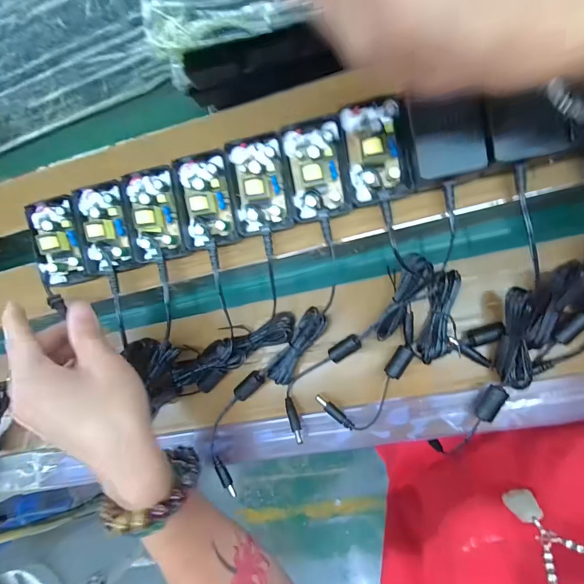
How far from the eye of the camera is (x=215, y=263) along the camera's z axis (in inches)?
10.24

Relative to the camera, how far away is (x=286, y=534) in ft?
3.309

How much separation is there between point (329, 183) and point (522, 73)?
0.421 feet

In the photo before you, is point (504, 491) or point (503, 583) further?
point (504, 491)

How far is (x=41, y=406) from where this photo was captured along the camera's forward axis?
0.216 m

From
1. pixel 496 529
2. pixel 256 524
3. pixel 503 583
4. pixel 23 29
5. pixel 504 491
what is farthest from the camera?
pixel 256 524

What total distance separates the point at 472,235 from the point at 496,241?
0.023 m

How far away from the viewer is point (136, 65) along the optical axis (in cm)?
37.0

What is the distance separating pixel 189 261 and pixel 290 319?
0.326 ft

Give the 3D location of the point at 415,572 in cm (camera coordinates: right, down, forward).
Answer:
(9.8, 22.2, 25.4)

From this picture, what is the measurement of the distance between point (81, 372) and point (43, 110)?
339 mm

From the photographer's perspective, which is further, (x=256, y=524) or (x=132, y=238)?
(x=256, y=524)

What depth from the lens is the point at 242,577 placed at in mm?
257

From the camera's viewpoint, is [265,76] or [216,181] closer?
[216,181]

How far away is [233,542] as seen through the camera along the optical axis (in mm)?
270

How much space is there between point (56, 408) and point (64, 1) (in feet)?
1.467

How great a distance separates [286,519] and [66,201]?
1.084 metres

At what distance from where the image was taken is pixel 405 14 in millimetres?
122

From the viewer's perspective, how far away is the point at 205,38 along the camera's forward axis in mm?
248

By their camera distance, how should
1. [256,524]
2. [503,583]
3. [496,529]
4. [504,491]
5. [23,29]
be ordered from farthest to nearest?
[256,524] > [23,29] > [504,491] > [496,529] > [503,583]

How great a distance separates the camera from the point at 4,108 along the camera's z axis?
0.404 m

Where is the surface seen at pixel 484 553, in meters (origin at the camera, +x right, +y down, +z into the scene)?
(0.135, 0.182, 0.220)

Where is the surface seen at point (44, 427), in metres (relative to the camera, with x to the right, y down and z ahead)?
(-0.154, 0.086, 0.217)
